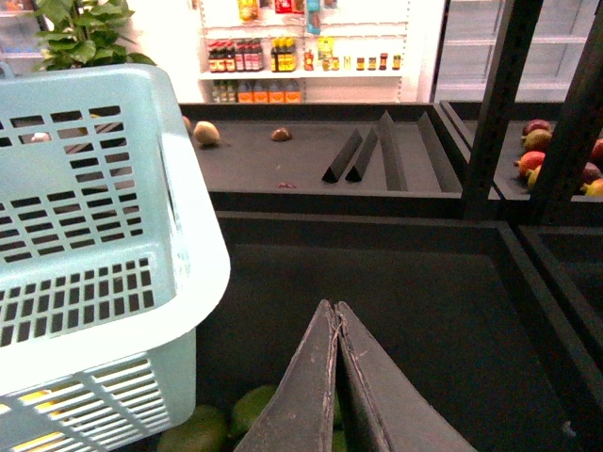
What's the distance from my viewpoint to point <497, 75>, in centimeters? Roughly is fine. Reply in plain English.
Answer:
Along the camera's viewing axis, point <497, 75> is 63 cm out.
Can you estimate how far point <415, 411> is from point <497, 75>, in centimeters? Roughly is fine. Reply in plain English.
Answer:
A straight line from point <497, 75> to point <415, 411> would be 71 cm long.
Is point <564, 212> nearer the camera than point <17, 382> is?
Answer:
No.
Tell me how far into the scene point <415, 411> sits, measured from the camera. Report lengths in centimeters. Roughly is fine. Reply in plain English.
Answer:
Point <415, 411> sits 6 cm from the camera.
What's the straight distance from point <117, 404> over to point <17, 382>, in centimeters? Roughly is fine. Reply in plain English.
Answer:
Point <117, 404> and point <17, 382> sit about 8 cm from each other.
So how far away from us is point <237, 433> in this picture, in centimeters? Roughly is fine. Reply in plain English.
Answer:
Relative to the camera, point <237, 433> sits at a depth of 45 cm.
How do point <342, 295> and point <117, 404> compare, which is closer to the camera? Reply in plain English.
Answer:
Depth-wise, of point <342, 295> and point <117, 404>, the nearer is point <117, 404>.
